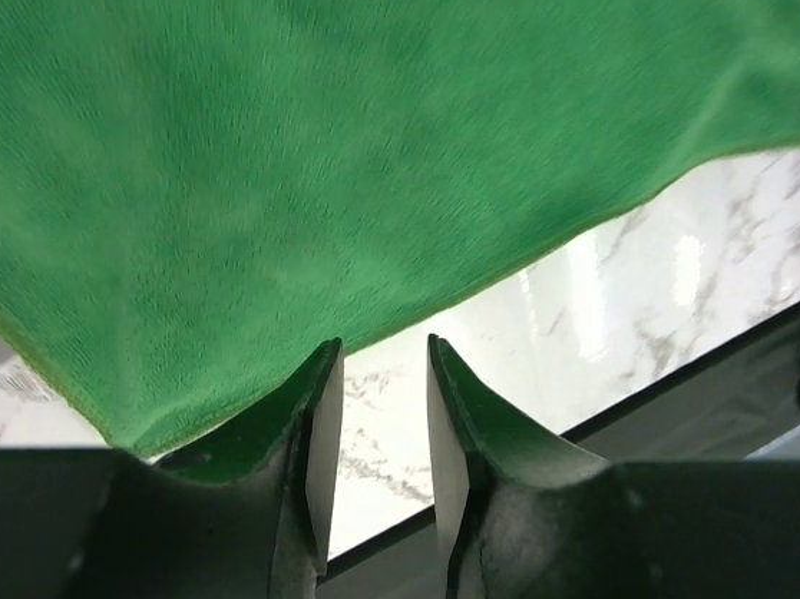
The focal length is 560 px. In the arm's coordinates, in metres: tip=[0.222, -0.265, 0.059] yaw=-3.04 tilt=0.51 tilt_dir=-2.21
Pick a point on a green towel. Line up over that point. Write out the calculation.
Green towel: at (212, 155)
Spot straight below the gripper: (337, 281)
Offset right in the picture: about -0.032 m
Offset up in the picture: about 0.047 m
Picture right, in the arm's axes = (cos(yaw), sin(yaw)) = (cos(-3.04), sin(-3.04)) = (-0.995, -0.101)
Picture up, in the arm's axes = (-sin(yaw), cos(yaw)) = (0.101, -0.995)
Move = offset right * picture right + offset up * picture up = -0.032 * (-0.995, -0.101) + 0.047 * (0.101, -0.995) = (0.037, -0.044) m
New position = tip + move = (0.222, -0.265) + (0.037, -0.044) = (0.259, -0.309) m
Distance to move = sqrt(0.037^2 + (-0.044)^2) = 0.057 m
Already lined up (within 0.02 m)? 0.057 >= 0.02, so no
